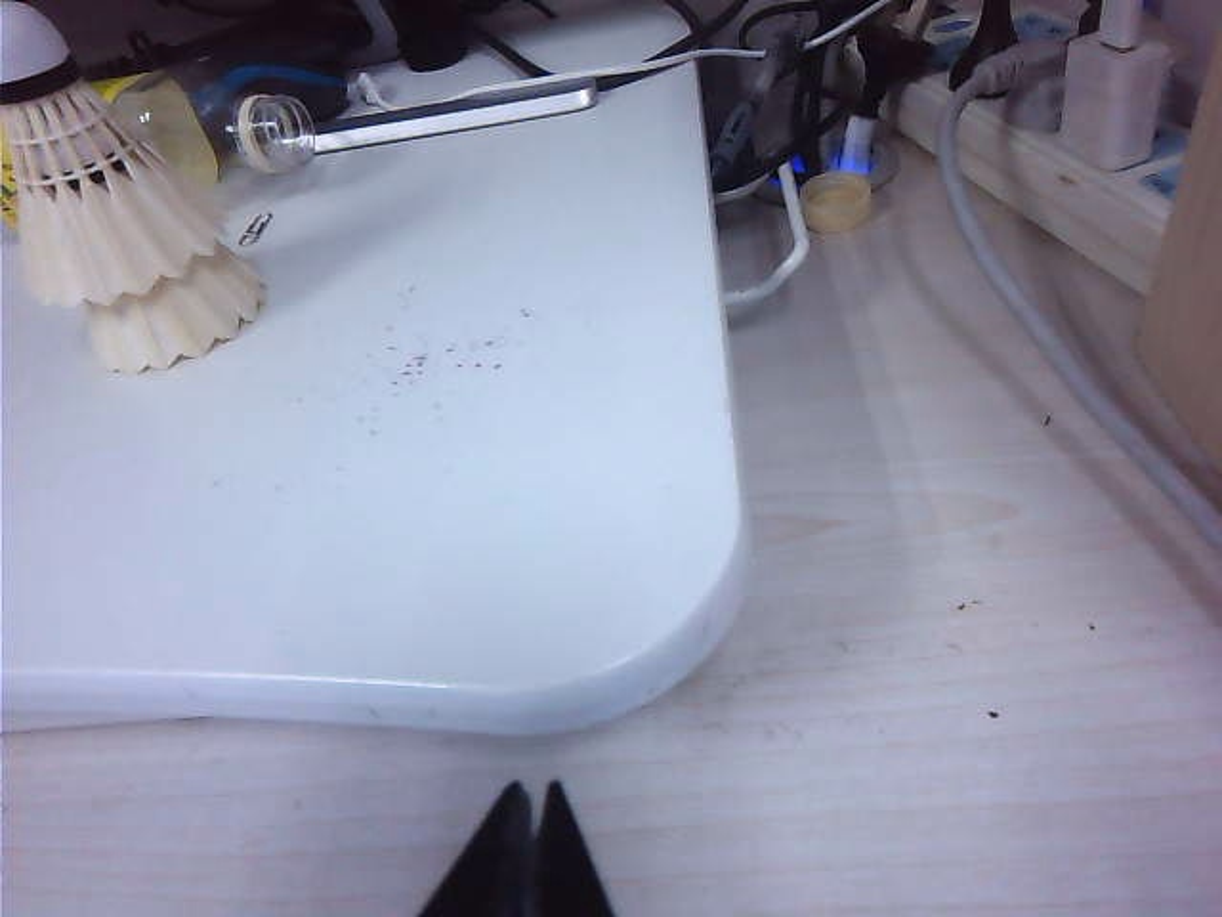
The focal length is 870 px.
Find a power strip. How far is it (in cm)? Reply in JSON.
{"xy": [1110, 214], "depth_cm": 32.2}
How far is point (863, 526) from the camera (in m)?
0.270
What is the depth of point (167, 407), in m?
0.286
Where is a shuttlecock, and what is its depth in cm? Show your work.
Location: (117, 234)
Endpoints: (23, 249), (146, 143)
Span in the image = sqrt((146 - 23)**2 + (249 - 143)**2) = 162 px
True span ~ 5.2 cm
Depth = focal length * true span / span in the image = 870 * 5.2 / 162 = 27.9 cm
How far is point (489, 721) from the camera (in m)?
0.184
